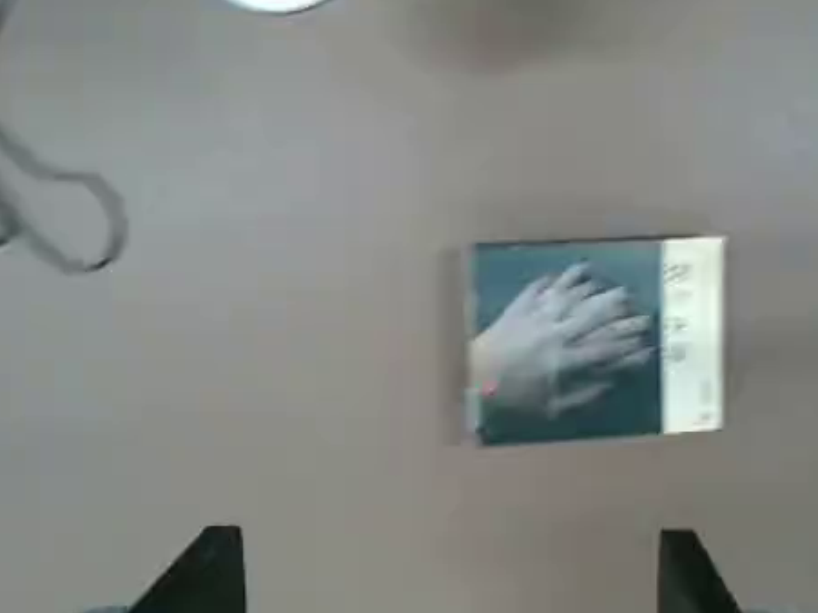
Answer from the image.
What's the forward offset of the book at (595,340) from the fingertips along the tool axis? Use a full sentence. Along the tool axis, the book at (595,340) sits beyond the tool tip by 423 millimeters.
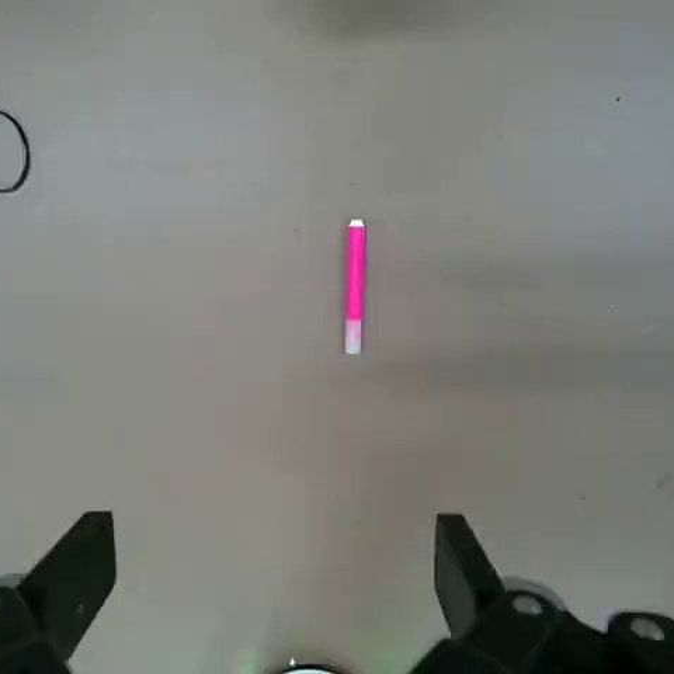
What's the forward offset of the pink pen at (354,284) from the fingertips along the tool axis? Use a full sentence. Along the tool axis, the pink pen at (354,284) sits beyond the tool tip by 399 millimeters.
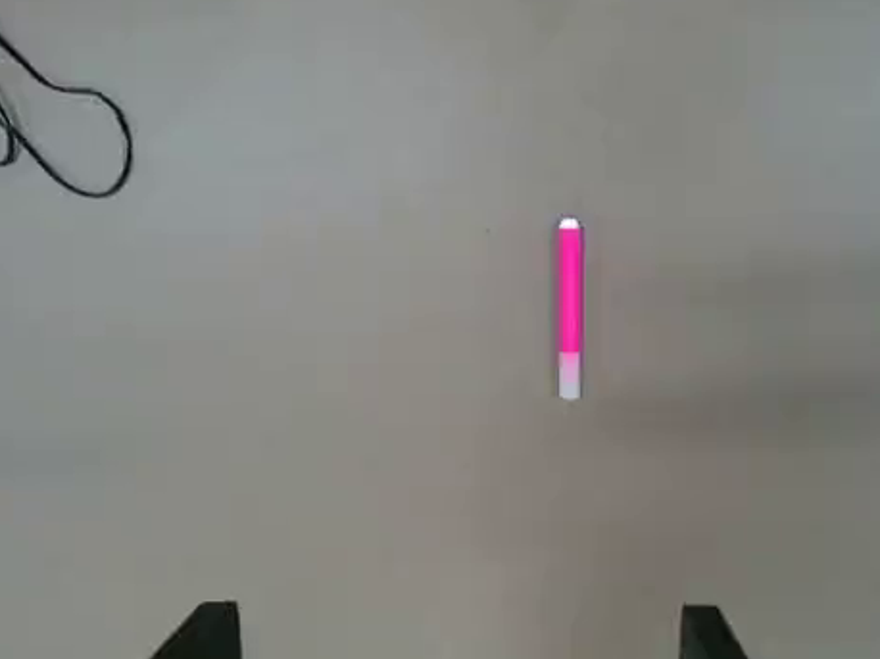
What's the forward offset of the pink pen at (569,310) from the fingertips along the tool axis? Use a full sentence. Along the tool axis, the pink pen at (569,310) sits beyond the tool tip by 411 millimeters.
